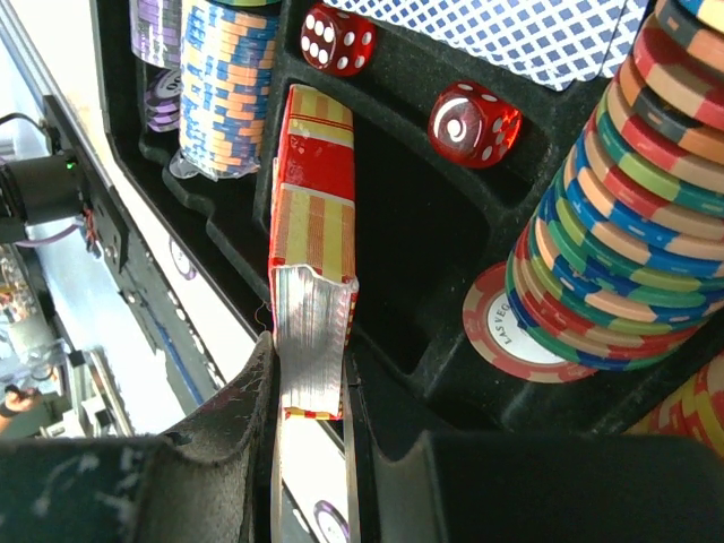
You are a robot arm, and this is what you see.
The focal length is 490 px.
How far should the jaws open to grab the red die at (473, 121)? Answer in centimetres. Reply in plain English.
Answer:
About 2.2 cm, judging by the image.
